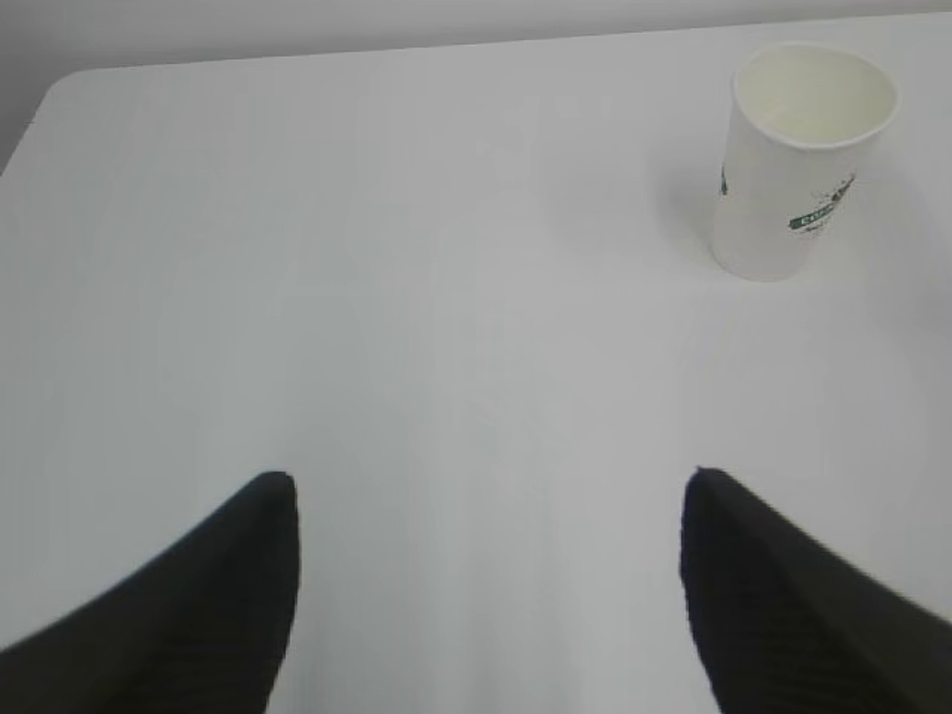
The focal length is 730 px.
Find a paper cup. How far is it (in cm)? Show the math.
Position in the image: (814, 104)
Edge pixels: (731, 124), (845, 194)
Size in pixels = sqrt((845 - 731)^2 + (194 - 124)^2) = 134 px
Real size: about 7.2 cm
Distance = focal length * real size / size in pixels = 730 * 7.2 / 134 = 39.2 cm
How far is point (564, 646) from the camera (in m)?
0.327
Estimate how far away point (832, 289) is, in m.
0.442
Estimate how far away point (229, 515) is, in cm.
10.1
